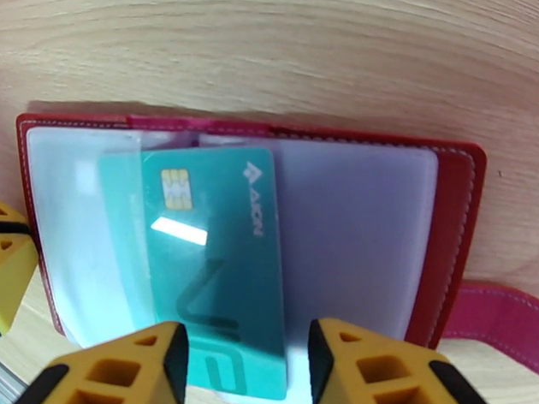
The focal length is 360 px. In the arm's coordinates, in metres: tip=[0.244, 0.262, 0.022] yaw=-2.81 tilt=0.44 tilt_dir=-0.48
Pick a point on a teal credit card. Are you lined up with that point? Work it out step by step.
Teal credit card: pixel (209, 247)
Going straight down, the gripper lands at: (258, 325)
Error right in the image ≈ -0.014 m
Error up in the image ≈ 0.023 m
Image right, in the arm's axes = (cos(yaw), sin(yaw)) = (cos(-2.81), sin(-2.81)) = (-0.946, -0.326)
Image up, in the arm's axes = (-sin(yaw), cos(yaw)) = (0.326, -0.946)
Move = error right * image right + error up * image up = -0.014 * (-0.946, -0.326) + 0.023 * (0.326, -0.946) = (0.021, -0.017) m
Target = tip + move = (0.244, 0.262) + (0.021, -0.017) = (0.265, 0.245) m
Length of the move = sqrt(0.021^2 + (-0.017)^2) = 0.027 m
Lined up (within 0.02 m)? 0.027 >= 0.02, so no
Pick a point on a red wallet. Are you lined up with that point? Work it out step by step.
Red wallet: pixel (499, 316)
Going straight down, the gripper lands at: (258, 325)
Error right in the image ≈ 0.077 m
Error up in the image ≈ 0.000 m
Image right, in the arm's axes = (cos(yaw), sin(yaw)) = (cos(-2.81), sin(-2.81)) = (-0.946, -0.326)
Image up, in the arm's axes = (-sin(yaw), cos(yaw)) = (0.326, -0.946)
Move = error right * image right + error up * image up = 0.077 * (-0.946, -0.326) + 0.000 * (0.326, -0.946) = (-0.073, -0.025) m
Target = tip + move = (0.244, 0.262) + (-0.073, -0.025) = (0.171, 0.237) m
Length of the move = sqrt((-0.073)^2 + (-0.025)^2) = 0.077 m
Lined up (within 0.02 m)? 0.077 >= 0.02, so no
